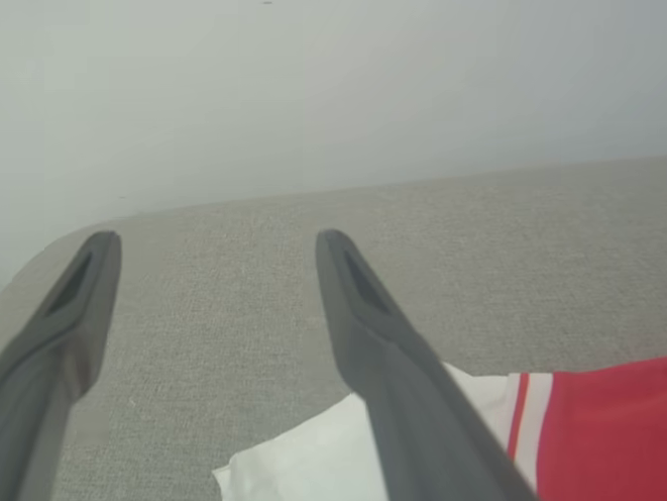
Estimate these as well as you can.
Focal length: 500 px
Prompt: Is the point at (239, 52) at a shallower depth than the sleeve at (319, 490)? Yes or no?
Response: No

Prompt: From this vantage point, how far off is the point at (485, 272) (centimetres)?
Response: 35.8

Prompt: In terms of distance to the camera, which is greater: the point at (243, 377) or the point at (384, 321)?
Response: point at (243, 377)

Prompt: I want to know how far the point at (384, 71) is from the camera. Report lengths in centimetres.
Response: 61.6

Prompt: Need the closer of the point at (412, 411) and the point at (531, 345) to the camera.
Response: point at (412, 411)

Prompt: How far from the point at (384, 71) is the sleeve at (319, 490) (centimetres)?
Response: 50.5

Prompt: Please give distance of the point at (384, 321) from the point at (531, 345). Report lengths in centimetres.
Response: 24.4

